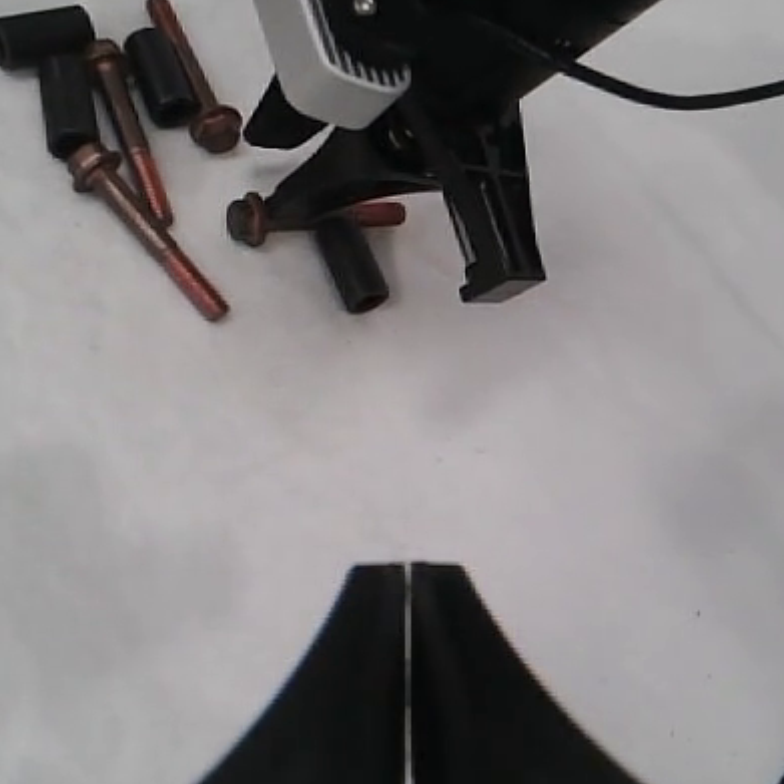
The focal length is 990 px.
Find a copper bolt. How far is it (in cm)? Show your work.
Location: (95, 167)
Opposite edges: (76, 151), (217, 291)
Apparent span = sqrt((217 - 76)**2 + (291 - 151)**2) = 199 px
Actual span ~ 6.6 cm
Depth = focal length * actual span / apparent span = 990 * 6.6 / 199 = 32.8 cm
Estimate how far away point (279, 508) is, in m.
0.331
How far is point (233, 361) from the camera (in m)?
0.347
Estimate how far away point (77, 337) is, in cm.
32.7
